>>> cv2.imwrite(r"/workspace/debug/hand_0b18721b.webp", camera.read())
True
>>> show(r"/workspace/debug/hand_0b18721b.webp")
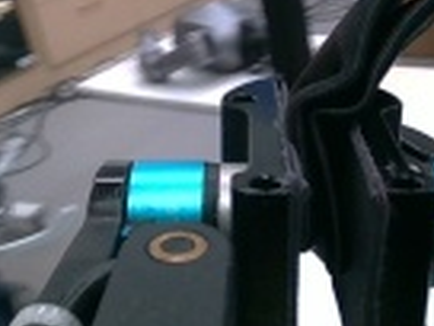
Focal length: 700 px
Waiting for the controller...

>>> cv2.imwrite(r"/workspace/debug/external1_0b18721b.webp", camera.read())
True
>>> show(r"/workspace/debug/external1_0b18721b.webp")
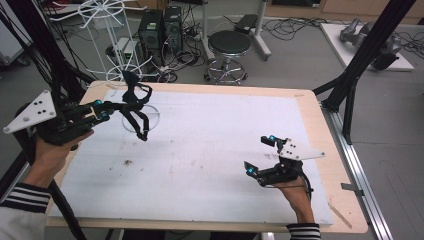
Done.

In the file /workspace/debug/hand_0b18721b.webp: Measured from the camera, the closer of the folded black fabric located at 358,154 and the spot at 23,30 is the folded black fabric located at 358,154.
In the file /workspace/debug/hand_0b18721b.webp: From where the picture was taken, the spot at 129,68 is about 312.0 cm away.
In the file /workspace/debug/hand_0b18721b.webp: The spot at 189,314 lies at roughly 6.4 cm from the camera.
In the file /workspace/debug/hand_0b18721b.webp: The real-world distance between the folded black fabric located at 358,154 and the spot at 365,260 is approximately 1.4 cm.
